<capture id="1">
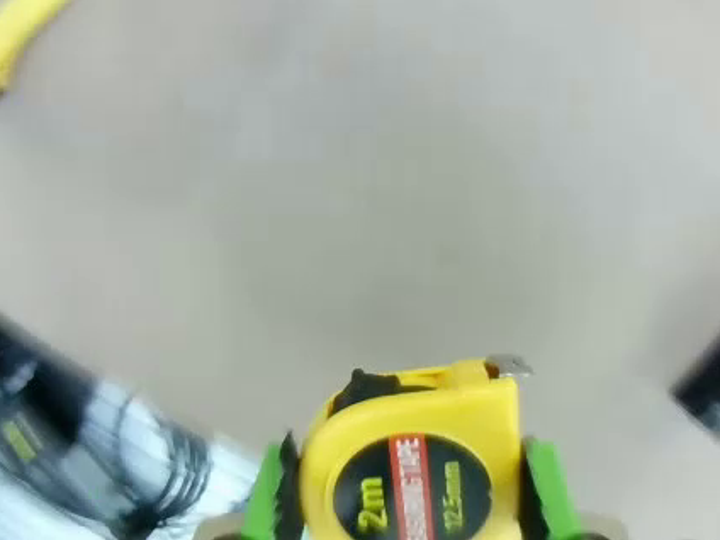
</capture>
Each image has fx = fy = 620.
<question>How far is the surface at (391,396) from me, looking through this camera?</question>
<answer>137 millimeters</answer>
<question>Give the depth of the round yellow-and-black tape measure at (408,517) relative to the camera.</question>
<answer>138 millimeters</answer>
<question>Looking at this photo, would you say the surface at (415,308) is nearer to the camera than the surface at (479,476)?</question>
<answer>no</answer>
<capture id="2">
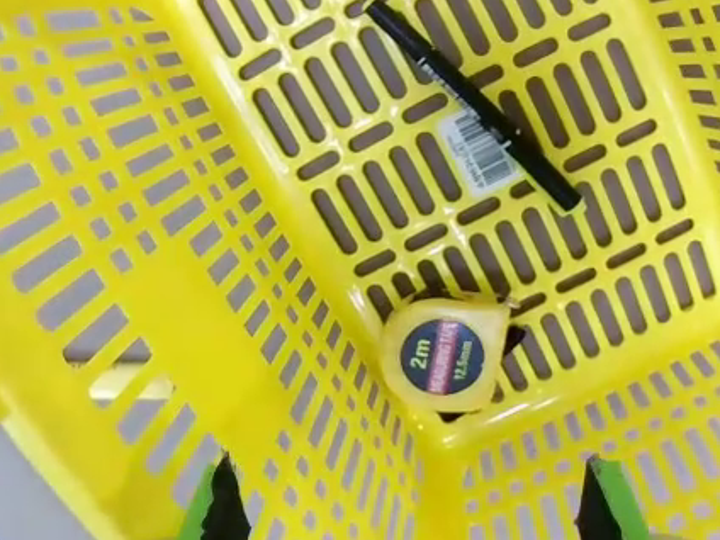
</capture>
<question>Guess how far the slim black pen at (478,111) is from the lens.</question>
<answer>253 millimeters</answer>
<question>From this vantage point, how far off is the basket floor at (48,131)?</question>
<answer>166 millimeters</answer>
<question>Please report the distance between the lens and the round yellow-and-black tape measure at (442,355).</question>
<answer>281 millimeters</answer>
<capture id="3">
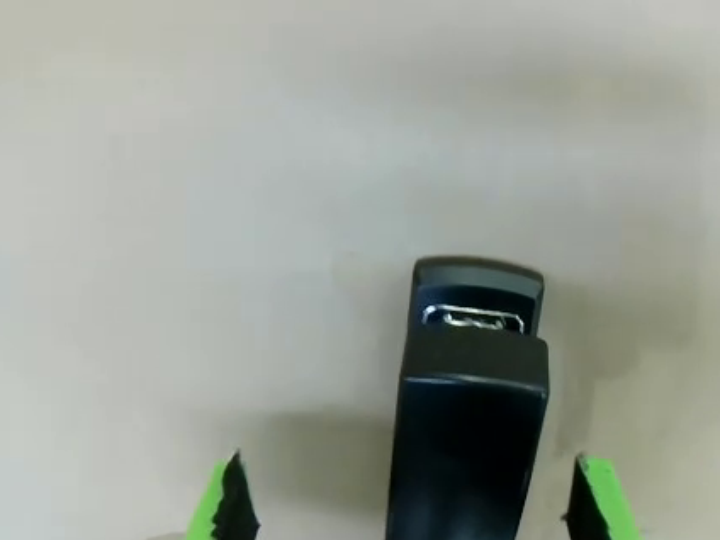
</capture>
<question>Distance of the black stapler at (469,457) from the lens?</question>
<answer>109 millimeters</answer>
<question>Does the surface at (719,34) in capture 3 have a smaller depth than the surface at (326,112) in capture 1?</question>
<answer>yes</answer>
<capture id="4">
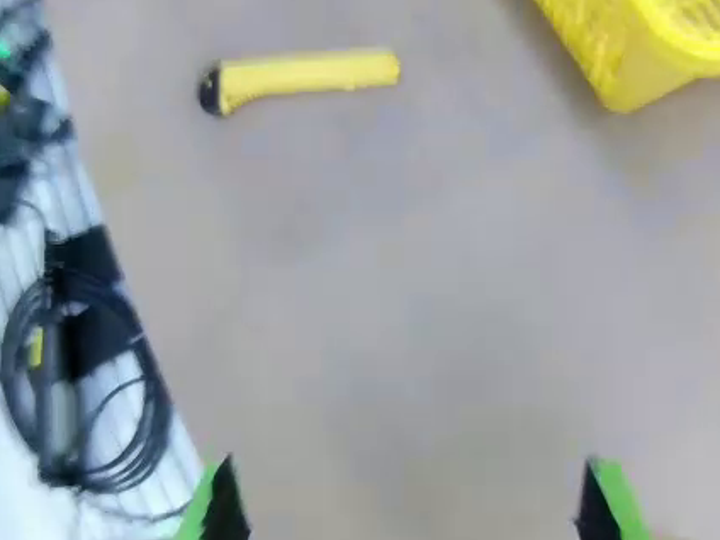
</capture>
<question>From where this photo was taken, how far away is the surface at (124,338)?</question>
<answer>581 millimeters</answer>
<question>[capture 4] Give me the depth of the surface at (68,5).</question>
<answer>477 millimeters</answer>
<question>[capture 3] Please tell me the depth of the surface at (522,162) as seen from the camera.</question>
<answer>146 millimeters</answer>
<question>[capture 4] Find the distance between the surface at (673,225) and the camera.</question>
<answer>372 millimeters</answer>
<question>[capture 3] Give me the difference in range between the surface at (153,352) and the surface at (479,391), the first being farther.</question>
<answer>71 millimeters</answer>
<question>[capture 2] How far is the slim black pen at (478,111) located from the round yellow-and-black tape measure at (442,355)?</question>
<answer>111 millimeters</answer>
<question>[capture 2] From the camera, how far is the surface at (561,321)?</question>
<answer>295 millimeters</answer>
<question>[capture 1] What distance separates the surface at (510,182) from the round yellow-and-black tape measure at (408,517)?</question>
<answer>185 millimeters</answer>
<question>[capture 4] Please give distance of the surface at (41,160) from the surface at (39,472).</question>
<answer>342 millimeters</answer>
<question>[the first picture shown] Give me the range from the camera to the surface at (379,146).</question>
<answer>280 millimeters</answer>
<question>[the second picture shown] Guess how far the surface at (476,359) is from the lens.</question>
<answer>280 millimeters</answer>
